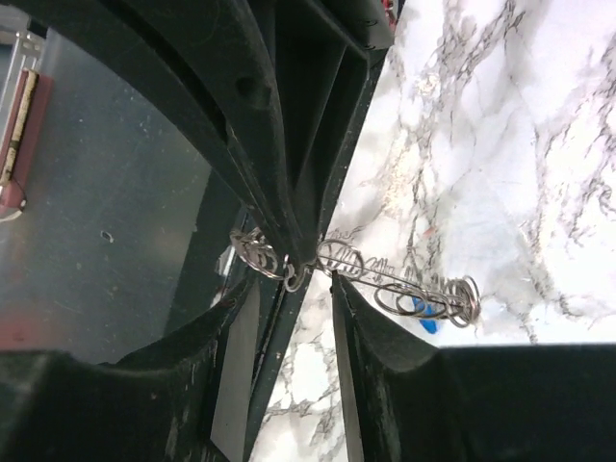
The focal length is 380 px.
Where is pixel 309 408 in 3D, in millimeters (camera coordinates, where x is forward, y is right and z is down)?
(361, -1, 169)

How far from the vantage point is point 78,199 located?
0.516m

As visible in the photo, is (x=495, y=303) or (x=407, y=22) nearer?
(x=495, y=303)

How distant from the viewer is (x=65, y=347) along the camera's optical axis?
506 mm

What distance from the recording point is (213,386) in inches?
3.22

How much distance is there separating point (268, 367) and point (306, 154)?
1.018 ft

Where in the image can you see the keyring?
[415,289]

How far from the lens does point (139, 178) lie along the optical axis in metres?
0.471

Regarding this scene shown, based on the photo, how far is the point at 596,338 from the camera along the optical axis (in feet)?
0.901

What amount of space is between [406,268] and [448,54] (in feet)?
0.632

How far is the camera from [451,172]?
1.061 feet

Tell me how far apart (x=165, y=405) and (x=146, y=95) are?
0.247 feet

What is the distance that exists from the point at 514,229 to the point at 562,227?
0.033m

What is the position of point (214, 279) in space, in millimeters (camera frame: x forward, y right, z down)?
(414, -105, 51)

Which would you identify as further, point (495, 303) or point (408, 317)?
point (408, 317)

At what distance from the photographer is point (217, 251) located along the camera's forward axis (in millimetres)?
415

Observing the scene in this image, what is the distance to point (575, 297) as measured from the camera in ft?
0.923

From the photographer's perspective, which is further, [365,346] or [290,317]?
[290,317]
